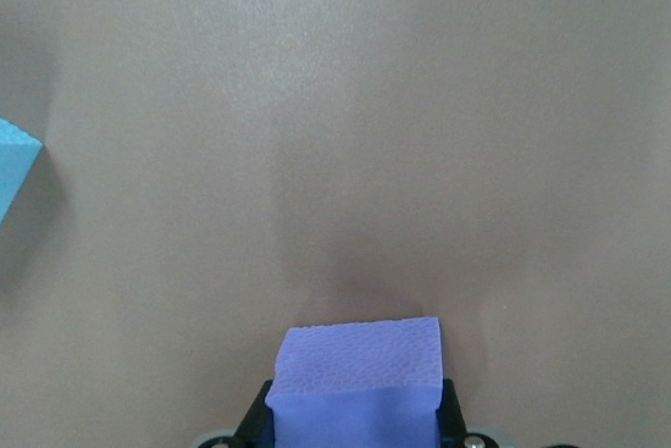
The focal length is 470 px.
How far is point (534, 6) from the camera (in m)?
0.174
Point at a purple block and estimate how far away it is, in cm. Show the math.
Position in the image: (355, 392)
Endpoints: (275, 419), (434, 419)
Span in pixels = 434 - 275 = 159 px
Actual span: about 4.5 cm
Depth = focal length * actual span / span in pixels = 470 * 4.5 / 159 = 13.3 cm
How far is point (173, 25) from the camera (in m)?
0.174
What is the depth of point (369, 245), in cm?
19.1
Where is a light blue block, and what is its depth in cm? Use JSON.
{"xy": [16, 148], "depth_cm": 17.0}
